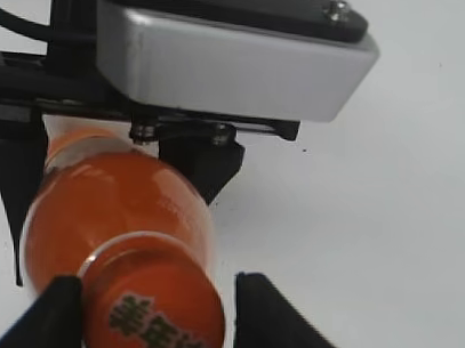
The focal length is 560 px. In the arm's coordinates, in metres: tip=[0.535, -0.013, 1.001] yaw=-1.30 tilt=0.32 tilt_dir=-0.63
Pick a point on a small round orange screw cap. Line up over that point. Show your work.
Small round orange screw cap: pixel (154, 315)
Going straight down, the gripper lands at: (163, 317)
Offset right in the picture ≈ -0.005 m
Offset up in the picture ≈ 0.007 m
Picture right, in the arm's axes = (cos(yaw), sin(yaw)) = (cos(-1.30), sin(-1.30)) = (0.267, -0.964)
Picture up, in the arm's axes = (-sin(yaw), cos(yaw)) = (0.964, 0.267)
Move = offset right · picture right + offset up · picture up = -0.005 · (0.267, -0.964) + 0.007 · (0.964, 0.267) = (0.005, 0.007) m
Target = tip + move = (0.535, -0.013) + (0.005, 0.007) = (0.540, -0.006) m
Length of the move = √(0.005² + 0.007²) = 0.009 m
Lined up before the move (within 0.02 m)? 0.009 < 0.02, so yes
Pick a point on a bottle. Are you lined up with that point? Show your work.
Bottle: pixel (115, 220)
Going straight down, the gripper lands at: (163, 317)
Offset right in the picture ≈ -0.005 m
Offset up in the picture ≈ 0.015 m
Picture right, in the arm's axes = (cos(yaw), sin(yaw)) = (cos(-1.30), sin(-1.30)) = (0.267, -0.964)
Picture up, in the arm's axes = (-sin(yaw), cos(yaw)) = (0.964, 0.267)
Move = offset right · picture right + offset up · picture up = -0.005 · (0.267, -0.964) + 0.015 · (0.964, 0.267) = (0.013, 0.009) m
Target = tip + move = (0.535, -0.013) + (0.013, 0.009) = (0.548, -0.004) m
Length of the move = √(0.013² + 0.009²) = 0.016 m
Lined up (within 0.02 m)? 0.016 < 0.02, so yes
